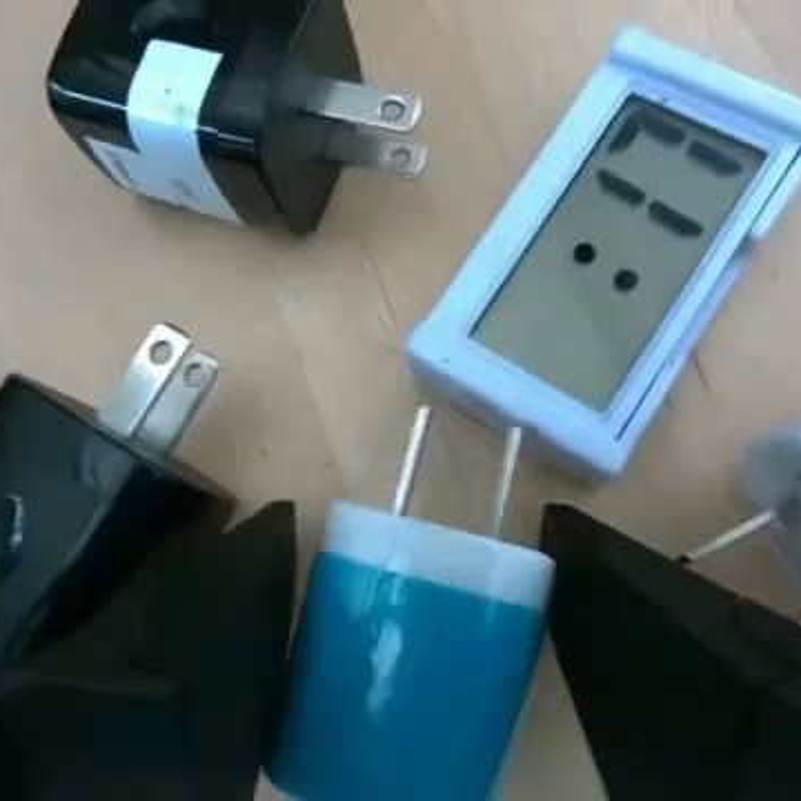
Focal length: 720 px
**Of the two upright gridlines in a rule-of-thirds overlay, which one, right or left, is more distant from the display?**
left

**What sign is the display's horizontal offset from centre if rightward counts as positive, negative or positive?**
positive

